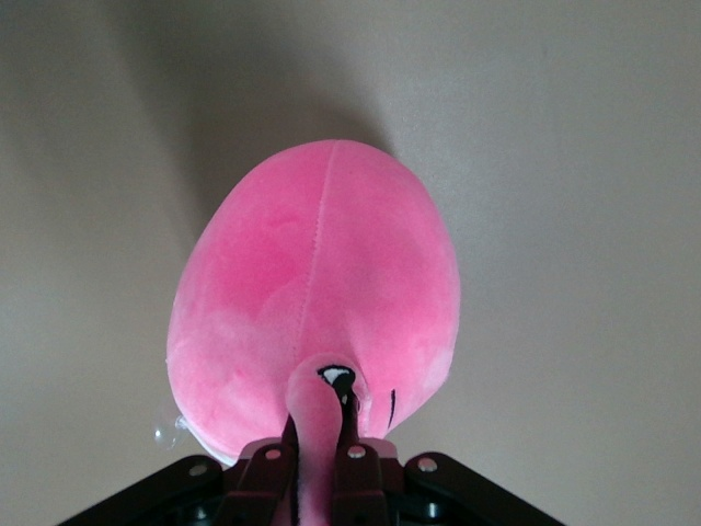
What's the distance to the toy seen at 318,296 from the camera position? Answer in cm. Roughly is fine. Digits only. 16
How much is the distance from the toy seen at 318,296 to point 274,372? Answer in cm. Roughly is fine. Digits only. 3
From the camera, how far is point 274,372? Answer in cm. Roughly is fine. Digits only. 15
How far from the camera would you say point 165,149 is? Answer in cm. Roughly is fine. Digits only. 31
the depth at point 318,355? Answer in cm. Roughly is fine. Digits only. 15
